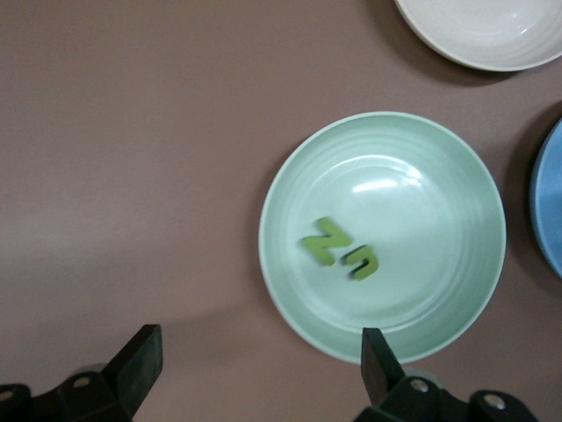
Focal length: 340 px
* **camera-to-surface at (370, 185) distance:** 28.3 cm
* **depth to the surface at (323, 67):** 28.2 cm
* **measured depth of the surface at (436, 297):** 28.6 cm
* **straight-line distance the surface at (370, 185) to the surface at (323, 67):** 10.6 cm
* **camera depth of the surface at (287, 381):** 28.7 cm
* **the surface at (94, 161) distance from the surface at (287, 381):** 24.1 cm
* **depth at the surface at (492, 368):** 30.2 cm
